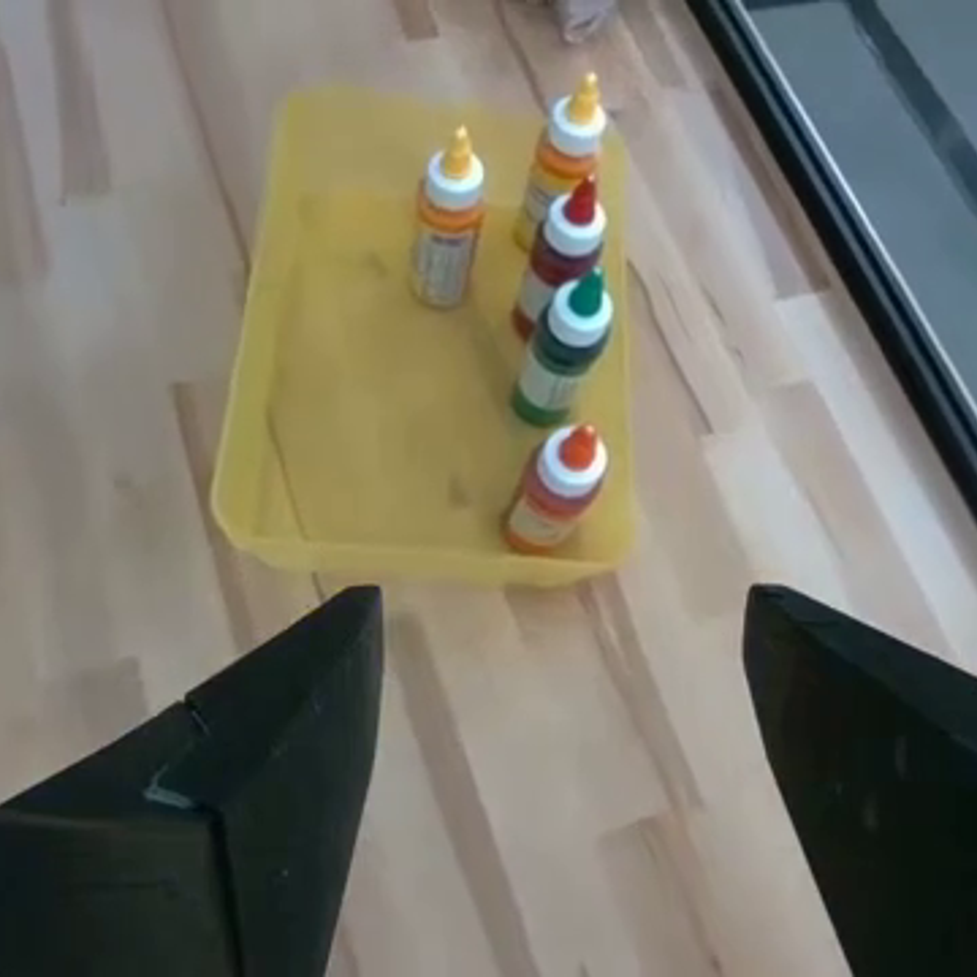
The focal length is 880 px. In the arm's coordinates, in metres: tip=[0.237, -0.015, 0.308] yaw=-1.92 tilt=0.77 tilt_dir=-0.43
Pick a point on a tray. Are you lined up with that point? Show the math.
Tray: at (370, 408)
Spot straight below the gripper: (462, 797)
Gap right in the picture ≈ -0.054 m
Gap up in the picture ≈ 0.195 m
Picture right, in the arm's axes = (cos(yaw), sin(yaw)) = (cos(-1.92), sin(-1.92)) = (-0.342, -0.940)
Picture up, in the arm's axes = (-sin(yaw), cos(yaw)) = (0.940, -0.342)
Move = gap right * picture right + gap up * picture up = -0.054 * (-0.342, -0.940) + 0.195 * (0.940, -0.342) = (0.202, -0.016) m
New position = tip + move = (0.237, -0.015) + (0.202, -0.016) = (0.439, -0.031) m
Length of the move = sqrt(0.202^2 + (-0.016)^2) = 0.203 m
Lined up (within 0.02 m)? 0.203 >= 0.02, so no
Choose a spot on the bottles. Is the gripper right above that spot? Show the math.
Bottles: at (560, 299)
Spot straight below the gripper: (462, 797)
Gap right in the picture ≈ 0.035 m
Gap up in the picture ≈ 0.208 m
Picture right, in the arm's axes = (cos(yaw), sin(yaw)) = (cos(-1.92), sin(-1.92)) = (-0.342, -0.940)
Picture up, in the arm's axes = (-sin(yaw), cos(yaw)) = (0.940, -0.342)
Move = gap right * picture right + gap up * picture up = 0.035 * (-0.342, -0.940) + 0.208 * (0.940, -0.342) = (0.184, -0.104) m
New position = tip + move = (0.237, -0.015) + (0.184, -0.104) = (0.421, -0.119) m
Length of the move = sqrt(0.184^2 + (-0.104)^2) = 0.211 m
Lined up (within 0.02 m)? 0.211 >= 0.02, so no
